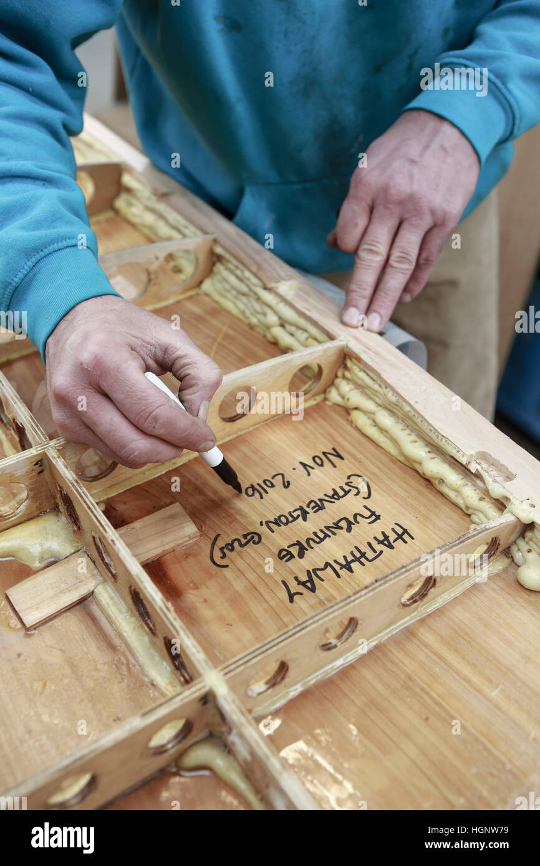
Seen from the camera, the wooden rib located at 368,632 lies at a depth of 63.9cm.
A string stretched from the wooden rib located at 368,632 to the ribbed cuff located at 57,290 would measure 41.3cm.
The camera sees the ribbed cuff located at 57,290 at a depth of 71.8cm.
From the viewpoint of this photo, the spot at pixel 332,129 is 98.3cm away.
Between the spot at pixel 361,190 and the spot at pixel 53,569, the one lying at greater depth is the spot at pixel 361,190.
Seen from the camera, the spot at pixel 436,397 lies at a depth of 78.4cm.
Between the spot at pixel 361,190 and the spot at pixel 436,397, the distance is 27.8cm.
